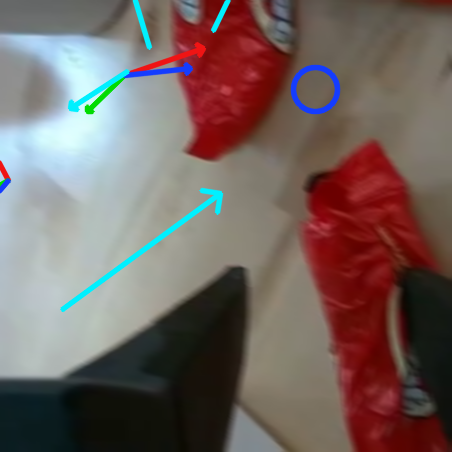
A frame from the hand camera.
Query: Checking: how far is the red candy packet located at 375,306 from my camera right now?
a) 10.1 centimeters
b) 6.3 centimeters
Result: a
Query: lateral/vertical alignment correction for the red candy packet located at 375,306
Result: 0.9 centimeters right, then 0.0 centimeters down
